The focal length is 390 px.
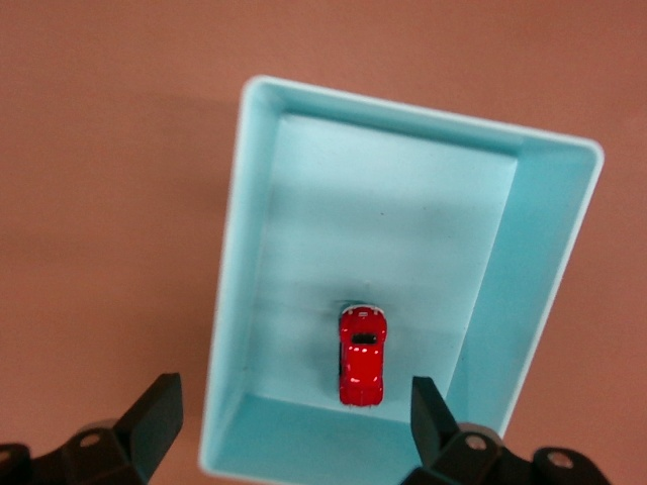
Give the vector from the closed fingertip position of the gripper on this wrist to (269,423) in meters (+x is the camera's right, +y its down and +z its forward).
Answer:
(-0.046, 0.123, 0.231)

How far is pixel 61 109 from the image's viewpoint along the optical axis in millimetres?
351

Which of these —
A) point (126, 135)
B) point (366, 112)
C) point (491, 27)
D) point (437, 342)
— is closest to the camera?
point (366, 112)

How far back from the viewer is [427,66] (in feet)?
1.105

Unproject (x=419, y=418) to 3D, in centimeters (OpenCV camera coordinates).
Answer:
(3.2, 6.1, 13.5)

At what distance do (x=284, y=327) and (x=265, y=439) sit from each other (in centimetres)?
10.7

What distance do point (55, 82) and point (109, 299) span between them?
209 mm

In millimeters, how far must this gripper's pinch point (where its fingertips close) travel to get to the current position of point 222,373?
199

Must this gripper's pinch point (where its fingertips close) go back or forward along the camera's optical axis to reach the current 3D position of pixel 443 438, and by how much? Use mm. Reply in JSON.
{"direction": "back", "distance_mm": 51}

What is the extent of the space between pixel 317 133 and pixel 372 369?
22.1cm

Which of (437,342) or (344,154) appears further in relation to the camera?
(437,342)

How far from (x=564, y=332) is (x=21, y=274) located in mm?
557

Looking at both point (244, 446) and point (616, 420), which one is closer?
point (244, 446)

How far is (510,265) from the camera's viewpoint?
34.1 cm

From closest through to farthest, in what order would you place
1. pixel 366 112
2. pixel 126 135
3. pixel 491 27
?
1. pixel 366 112
2. pixel 491 27
3. pixel 126 135

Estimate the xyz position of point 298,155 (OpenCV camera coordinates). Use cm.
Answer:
(-2.5, -8.1, 35.8)

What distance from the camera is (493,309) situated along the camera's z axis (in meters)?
0.354

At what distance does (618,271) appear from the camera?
0.381m

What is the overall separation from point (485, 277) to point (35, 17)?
1.524 feet

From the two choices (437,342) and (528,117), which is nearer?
(528,117)

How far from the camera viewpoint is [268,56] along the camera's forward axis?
33.7 cm

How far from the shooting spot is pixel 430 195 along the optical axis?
0.364 metres

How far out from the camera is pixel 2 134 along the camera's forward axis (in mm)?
358

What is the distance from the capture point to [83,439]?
0.346ft

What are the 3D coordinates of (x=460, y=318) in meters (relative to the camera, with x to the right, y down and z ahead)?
(0.136, 0.076, 0.395)

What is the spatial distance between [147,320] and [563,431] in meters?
0.467

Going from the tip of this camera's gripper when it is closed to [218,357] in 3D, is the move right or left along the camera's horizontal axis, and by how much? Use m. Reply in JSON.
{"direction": "left", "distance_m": 0.076}
